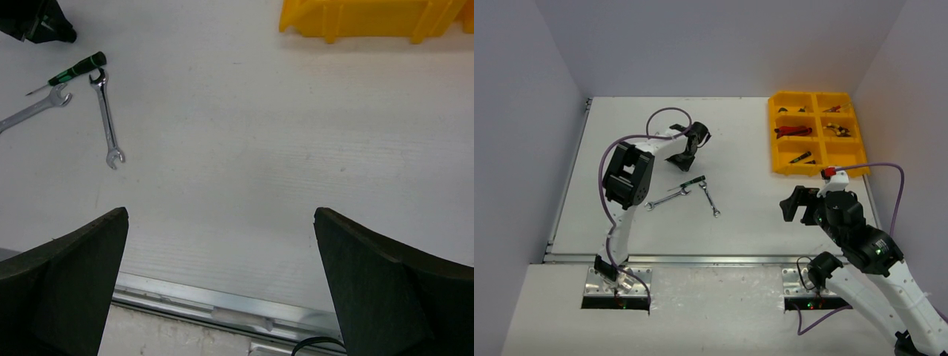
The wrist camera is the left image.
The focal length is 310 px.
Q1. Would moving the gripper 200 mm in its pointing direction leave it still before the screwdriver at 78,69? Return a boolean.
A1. true

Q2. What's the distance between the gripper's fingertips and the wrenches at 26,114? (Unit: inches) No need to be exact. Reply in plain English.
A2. The gap from the gripper tips to the wrenches at 26,114 is around 18 in.

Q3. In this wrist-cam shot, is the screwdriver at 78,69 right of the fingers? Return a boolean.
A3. false

